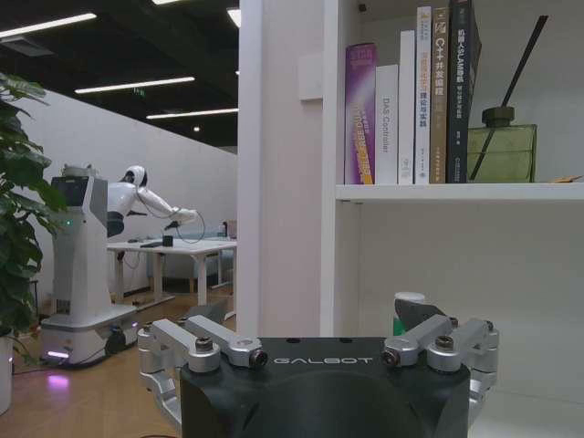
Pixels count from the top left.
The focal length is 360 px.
1. Depth reading at point column 92, row 300?
2.36 m.
2. I'd like the distance from the camera to point column 165, row 84.
6.76 m.
3. For this image, determine the depth of point column 530, row 214.
0.59 m.
4. Is point column 561, row 283 further away from the camera than point column 217, row 108? Write 1 for yes and 0 for no.
0
5. distance camera point column 19, row 398
1.95 m.
